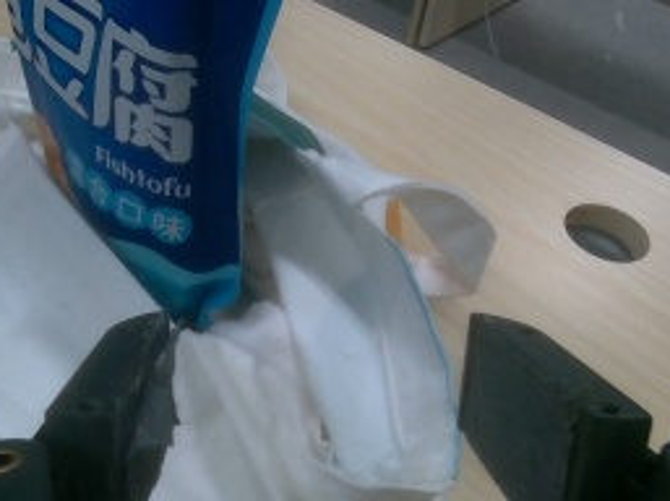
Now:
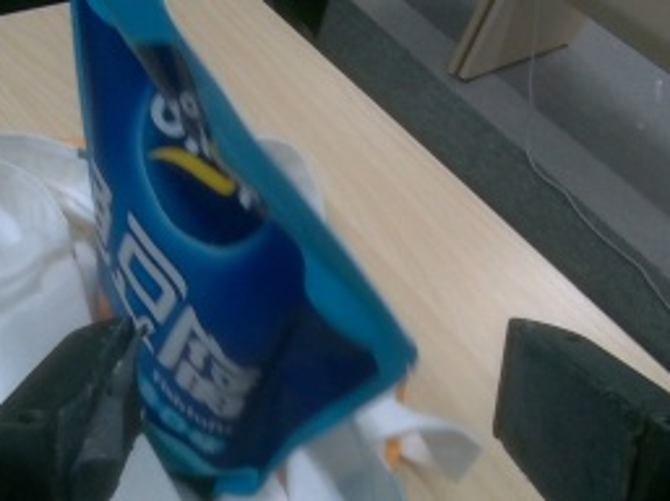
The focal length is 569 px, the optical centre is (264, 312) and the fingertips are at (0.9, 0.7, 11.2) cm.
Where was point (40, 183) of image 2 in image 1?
out of view
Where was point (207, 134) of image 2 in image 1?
out of view
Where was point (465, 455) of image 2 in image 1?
[479, 241]
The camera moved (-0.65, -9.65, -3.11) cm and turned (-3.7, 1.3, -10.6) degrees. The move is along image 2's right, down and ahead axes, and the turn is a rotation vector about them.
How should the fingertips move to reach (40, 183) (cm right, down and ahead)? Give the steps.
In image 1: out of view, so can't triangulate
Depth by eye ≈ 32.6 cm
Right of the camera = (x - centre x) · depth / focal length = (40 - 264) · 32.6 / 569 = -12.8 cm
Down from the camera = (y - centre y) · depth / focal length = (183 - 312) · 32.6 / 569 = -7.4 cm
From the fingertips = (right, down, depth) - fingertips = (-12.8, -7.4, 32.6) - (0.9, 0.7, 11.2) = (-13.7, -8.1, 21.4) cm
Between the fingers? no
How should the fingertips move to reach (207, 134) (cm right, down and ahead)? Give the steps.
In image 1: out of view, so can't triangulate
Depth by eye ≈ 14.3 cm
Right of the camera = (x - centre x) · depth / focal length = (207 - 264) · 14.3 / 569 = -1.4 cm
Down from the camera = (y - centre y) · depth / focal length = (134 - 312) · 14.3 / 569 = -4.5 cm
From the fingertips = (right, down, depth) - fingertips = (-1.4, -4.5, 14.3) - (0.9, 0.7, 11.2) = (-2.3, -5.2, 3.1) cm
Between the fingers? no
